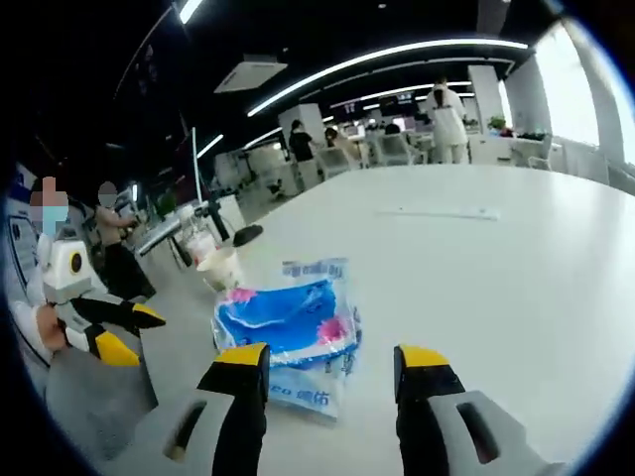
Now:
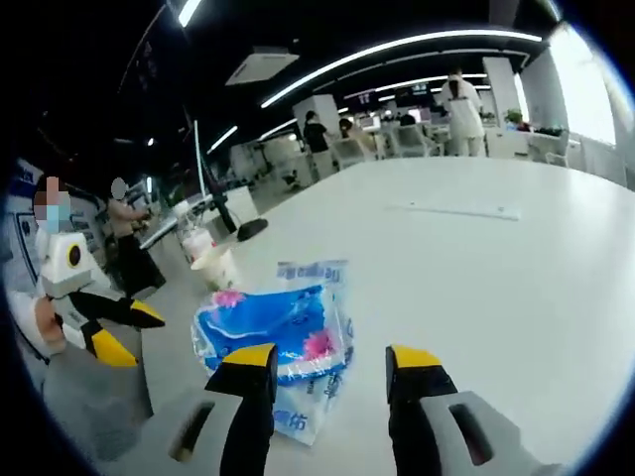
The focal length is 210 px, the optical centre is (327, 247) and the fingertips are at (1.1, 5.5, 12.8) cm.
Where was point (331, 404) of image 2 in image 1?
[349, 380]
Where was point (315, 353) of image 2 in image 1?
[329, 337]
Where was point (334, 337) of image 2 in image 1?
[345, 322]
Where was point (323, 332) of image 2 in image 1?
[334, 319]
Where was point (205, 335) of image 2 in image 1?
[225, 327]
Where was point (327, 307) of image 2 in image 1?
[338, 296]
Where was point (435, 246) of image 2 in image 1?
[425, 245]
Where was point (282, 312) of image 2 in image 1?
[294, 304]
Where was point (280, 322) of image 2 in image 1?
[295, 311]
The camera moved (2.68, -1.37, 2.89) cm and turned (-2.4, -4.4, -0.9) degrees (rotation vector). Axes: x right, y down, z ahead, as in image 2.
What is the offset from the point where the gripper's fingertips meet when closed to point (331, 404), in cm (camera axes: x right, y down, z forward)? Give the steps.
Same point in image 1: (349, 380)
Lens distortion: too large to triangulate
Depth by eye ≈ 13.6 cm
Right of the camera ≈ 0.3 cm
Down from the camera ≈ 12.8 cm
Offset = (right, down, depth) - fingertips = (0.3, 12.8, 13.6) - (1.1, 5.5, 12.8) = (-0.8, 7.3, 0.8) cm
Between the fingers? no
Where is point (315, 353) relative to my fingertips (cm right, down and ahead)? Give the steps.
Same point in image 1: (329, 337)
Lens distortion: small
Without the rotation = (329, 337) rotated by (2.4, 4.4, 0.9) degrees = (344, 327)
Disparity in x = 344 - 315 = 29 px
Pixels from centre = 344 - 327 = 17 px
Depth = (focal length × move right - pixels from centre × move ahead) / disparity = (210 × 2.68 - 17 × 2.89) / 29 = (562.8 - 49.13) / 29 = 513.67 / 29 = 17.7 cm
Right of the camera ≈ -1.2 cm
Down from the camera ≈ 9.9 cm
Offset = (right, down, depth) - fingertips = (-1.2, 9.9, 17.7) - (1.1, 5.5, 12.8) = (-2.3, 4.4, 4.9) cm
Between the fingers? no
